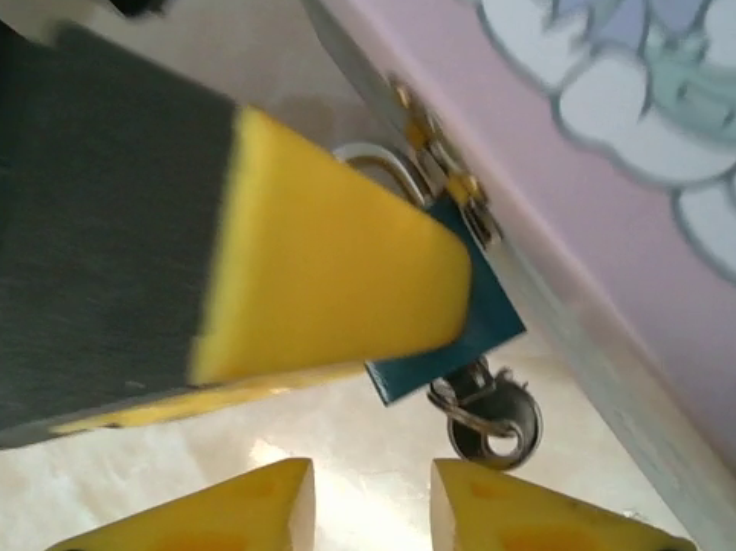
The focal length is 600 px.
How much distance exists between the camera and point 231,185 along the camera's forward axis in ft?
0.247

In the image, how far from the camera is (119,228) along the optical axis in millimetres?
76

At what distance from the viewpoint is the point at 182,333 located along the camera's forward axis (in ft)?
0.238

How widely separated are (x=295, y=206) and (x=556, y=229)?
1.34 inches

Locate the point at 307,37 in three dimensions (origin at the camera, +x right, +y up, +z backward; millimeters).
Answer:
(-21, 83, -207)

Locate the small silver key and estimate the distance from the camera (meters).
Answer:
(497, 426), 0.099 meters

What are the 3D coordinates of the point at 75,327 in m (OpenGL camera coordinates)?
(-0.036, -0.006, -0.075)

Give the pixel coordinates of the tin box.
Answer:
(614, 164)

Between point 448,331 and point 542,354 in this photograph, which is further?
point 542,354

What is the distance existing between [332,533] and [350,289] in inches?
5.21

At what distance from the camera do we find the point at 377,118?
0.192m

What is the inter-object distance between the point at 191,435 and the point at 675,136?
0.197 meters

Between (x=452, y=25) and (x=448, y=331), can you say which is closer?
(x=452, y=25)

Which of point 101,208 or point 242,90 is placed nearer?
point 101,208

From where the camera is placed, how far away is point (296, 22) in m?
0.210

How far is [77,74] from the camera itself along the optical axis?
82 mm

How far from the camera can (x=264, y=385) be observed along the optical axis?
0.084 meters

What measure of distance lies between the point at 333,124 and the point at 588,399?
11.6 cm

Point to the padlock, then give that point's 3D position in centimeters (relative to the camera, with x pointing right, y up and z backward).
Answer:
(487,316), at (1.8, -0.6, -9.1)

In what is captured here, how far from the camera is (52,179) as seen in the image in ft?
0.262
